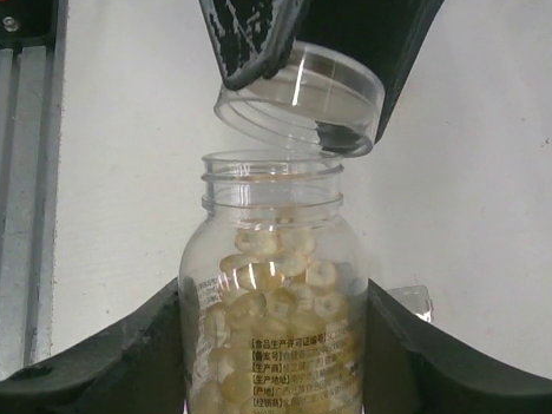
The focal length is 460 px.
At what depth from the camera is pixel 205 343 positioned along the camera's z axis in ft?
0.36

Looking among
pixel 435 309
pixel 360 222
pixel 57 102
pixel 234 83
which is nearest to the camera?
pixel 234 83

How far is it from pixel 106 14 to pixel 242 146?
19.6 cm

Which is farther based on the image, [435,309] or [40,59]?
[40,59]

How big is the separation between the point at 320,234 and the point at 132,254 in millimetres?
267

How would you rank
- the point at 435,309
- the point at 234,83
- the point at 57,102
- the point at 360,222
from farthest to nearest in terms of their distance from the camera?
the point at 57,102 > the point at 360,222 > the point at 435,309 > the point at 234,83

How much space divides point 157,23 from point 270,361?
411 millimetres

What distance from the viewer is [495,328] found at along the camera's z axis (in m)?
0.32

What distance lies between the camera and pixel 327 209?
108mm

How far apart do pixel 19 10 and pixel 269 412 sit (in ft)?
1.53

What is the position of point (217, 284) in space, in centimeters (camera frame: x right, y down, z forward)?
(-1.4, 1.8, 10.7)

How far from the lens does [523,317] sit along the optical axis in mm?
328

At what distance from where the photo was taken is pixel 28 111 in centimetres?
40.2

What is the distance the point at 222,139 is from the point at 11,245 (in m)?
0.18

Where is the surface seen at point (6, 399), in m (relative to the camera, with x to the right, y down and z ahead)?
(-0.026, 0.019, 0.044)

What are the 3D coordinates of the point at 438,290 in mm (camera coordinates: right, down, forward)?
(120, 62, 336)

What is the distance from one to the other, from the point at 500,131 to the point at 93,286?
35.4 cm

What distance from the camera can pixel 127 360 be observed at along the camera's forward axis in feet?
0.27

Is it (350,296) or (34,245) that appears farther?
(34,245)

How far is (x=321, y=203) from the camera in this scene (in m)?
0.11

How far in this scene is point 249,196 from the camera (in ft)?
0.34

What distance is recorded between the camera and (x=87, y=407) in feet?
0.20

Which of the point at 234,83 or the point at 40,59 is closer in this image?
the point at 234,83
